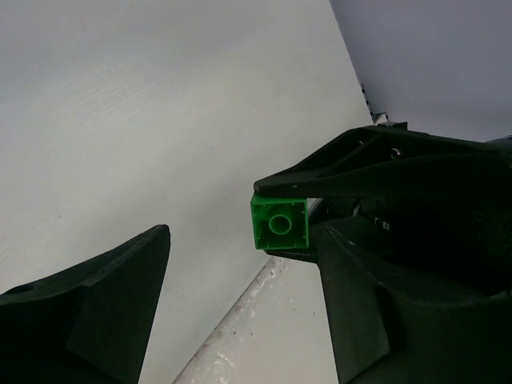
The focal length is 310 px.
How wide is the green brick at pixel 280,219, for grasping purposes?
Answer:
0.031 m.
